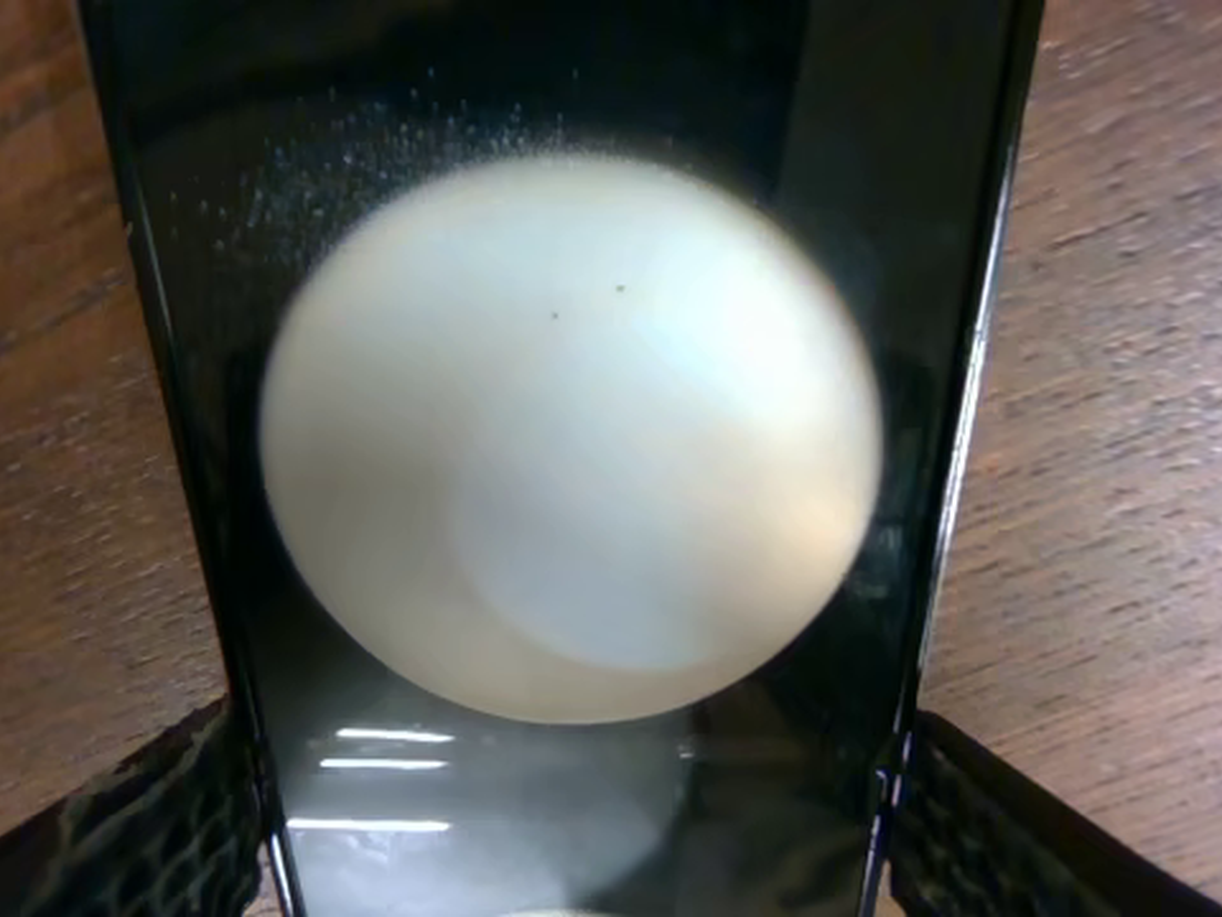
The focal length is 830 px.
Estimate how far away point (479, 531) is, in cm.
7.5
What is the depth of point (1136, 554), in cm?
8.9
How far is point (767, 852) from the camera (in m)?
0.095
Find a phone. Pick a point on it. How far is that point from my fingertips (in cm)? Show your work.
Where the fingertips would meet: pixel (583, 752), depth ≈ 9.5 cm
Phone: pixel (294, 105), depth ≈ 6.4 cm
Ahead = object depth − fingertip depth = 6.4 − 9.5 = -3.1 cm
Right of the fingertips ≈ -2.2 cm
Down from the fingertips ≈ -6.1 cm
Straight-line distance = √(ahead² + right² + down²) = √((-3.1)² + (-2.2)² + (-6.1)²) = 7.2 cm
